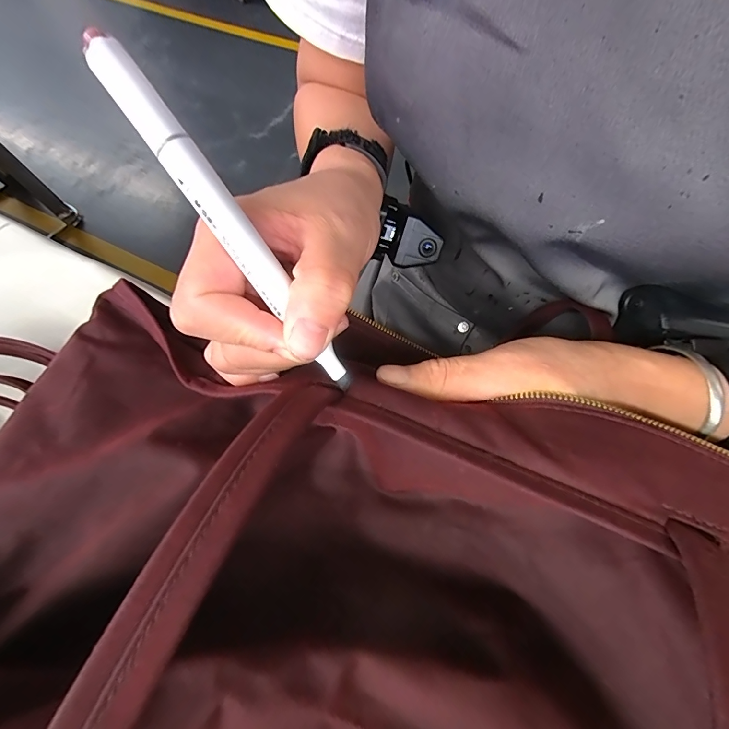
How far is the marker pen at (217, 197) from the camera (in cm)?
13.1
